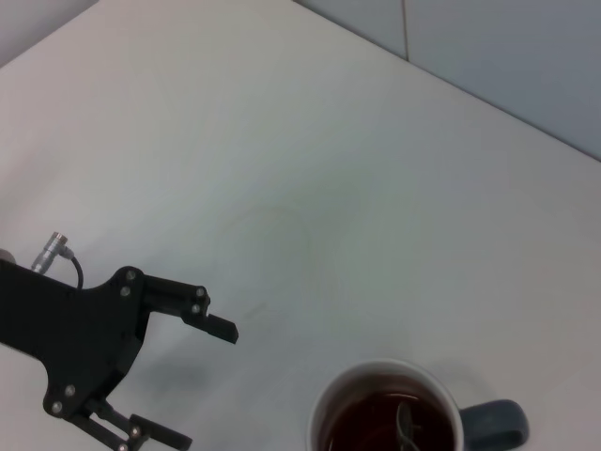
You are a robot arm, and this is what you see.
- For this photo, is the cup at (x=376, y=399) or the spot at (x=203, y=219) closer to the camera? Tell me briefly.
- The cup at (x=376, y=399), by the look of it.
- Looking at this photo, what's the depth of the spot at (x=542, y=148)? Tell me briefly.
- 18.4 in, roughly.
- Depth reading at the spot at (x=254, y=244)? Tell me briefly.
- Close to 18.6 in.
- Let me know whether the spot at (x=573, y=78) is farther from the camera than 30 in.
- Nope.
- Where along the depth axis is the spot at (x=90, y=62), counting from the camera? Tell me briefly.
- It's about 25.6 in away.
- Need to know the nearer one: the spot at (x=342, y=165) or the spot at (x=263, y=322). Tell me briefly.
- The spot at (x=263, y=322) is nearer the lens.
